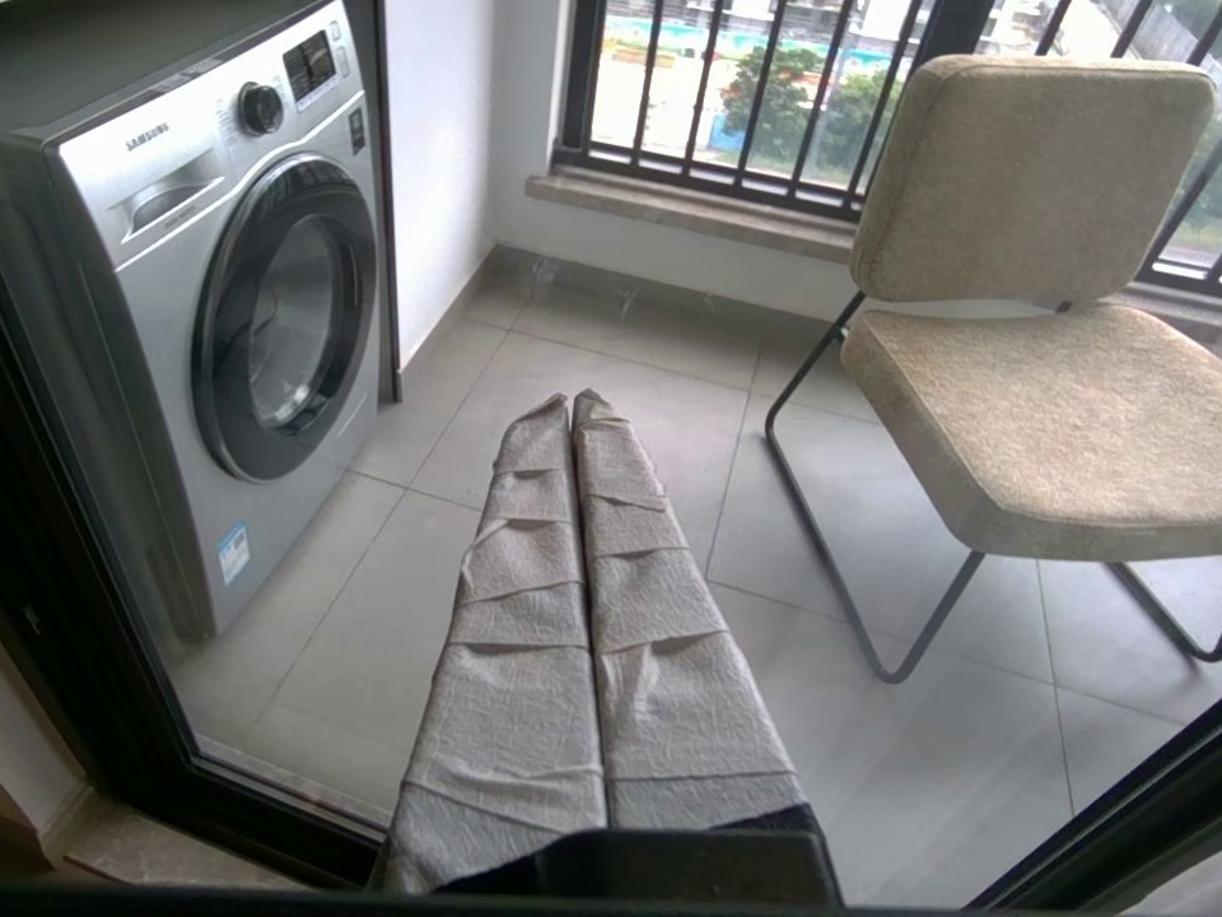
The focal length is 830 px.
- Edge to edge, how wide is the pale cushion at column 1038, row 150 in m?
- around 0.51 meters
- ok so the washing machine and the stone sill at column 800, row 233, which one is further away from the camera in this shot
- the stone sill
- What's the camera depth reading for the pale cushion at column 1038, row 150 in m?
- around 1.29 meters
